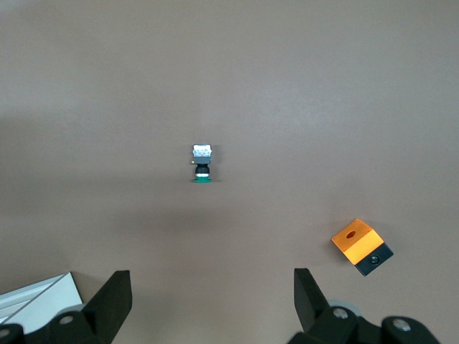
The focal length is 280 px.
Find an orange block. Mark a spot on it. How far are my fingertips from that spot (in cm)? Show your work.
Where the fingertips would meet: pixel (212, 274), depth: about 16.4 cm
Orange block: pixel (357, 240), depth: about 52.0 cm
Forward = object depth - fingertip depth = 52.0 - 16.4 = 35.6 cm
Right of the fingertips: about 24.8 cm
Down from the fingertips: about 6.7 cm
Total distance = sqrt(forward^2 + right^2 + down^2) = sqrt(35.6^2 + 24.8^2 + 6.7^2) = 43.9 cm
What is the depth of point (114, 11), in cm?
55.0
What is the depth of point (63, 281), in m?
0.591
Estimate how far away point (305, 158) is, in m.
0.572
